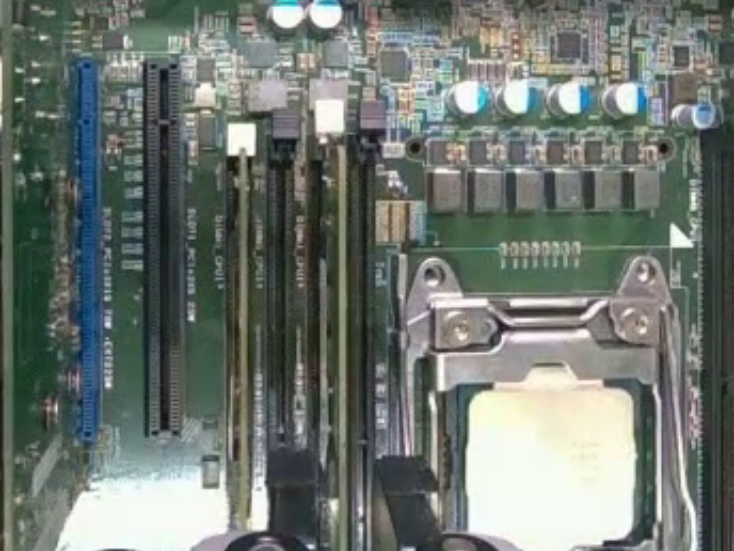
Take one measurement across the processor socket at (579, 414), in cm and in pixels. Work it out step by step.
Actual span: about 7.7 cm
Endpoints: (400, 414), (688, 414)
Span in pixels = 688 - 400 = 288 px
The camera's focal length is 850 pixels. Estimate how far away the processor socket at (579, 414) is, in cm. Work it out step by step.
Depth = focal length * actual span / span in pixels = 850 * 7.7 / 288 = 22.7 cm
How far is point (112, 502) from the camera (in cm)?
20.7
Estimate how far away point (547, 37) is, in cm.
21.8
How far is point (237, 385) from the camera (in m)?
0.209
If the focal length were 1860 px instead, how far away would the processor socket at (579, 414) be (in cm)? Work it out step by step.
Depth = focal length * actual span / span in pixels = 1860 * 7.7 / 288 = 49.7 cm
